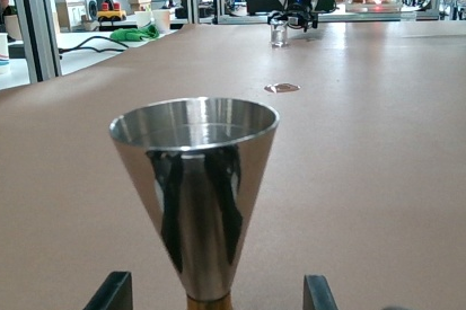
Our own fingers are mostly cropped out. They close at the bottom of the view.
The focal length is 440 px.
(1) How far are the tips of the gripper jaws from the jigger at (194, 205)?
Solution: approx. 71 millimeters
